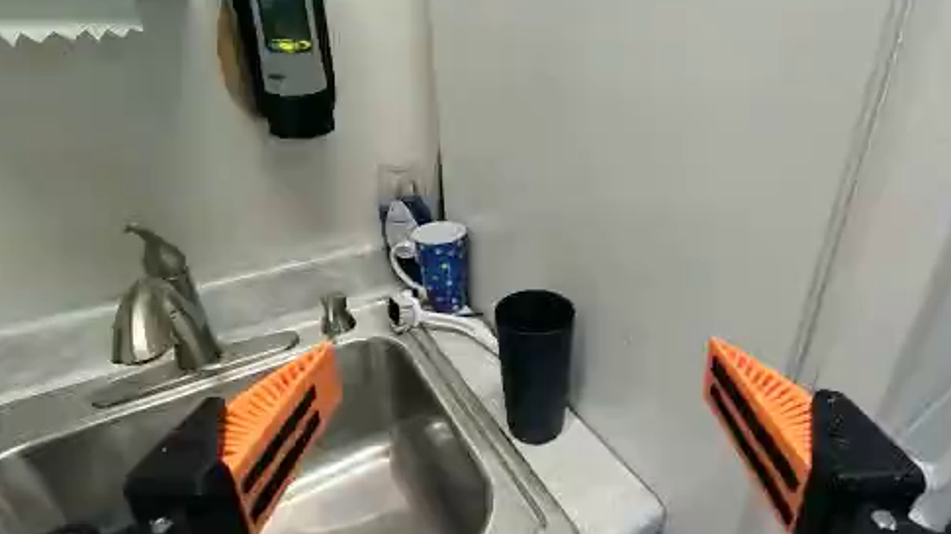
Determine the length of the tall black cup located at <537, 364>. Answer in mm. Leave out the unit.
180
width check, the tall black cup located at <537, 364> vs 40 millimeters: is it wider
yes
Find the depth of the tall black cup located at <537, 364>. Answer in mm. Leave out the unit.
488
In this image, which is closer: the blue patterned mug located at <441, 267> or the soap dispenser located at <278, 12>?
soap dispenser
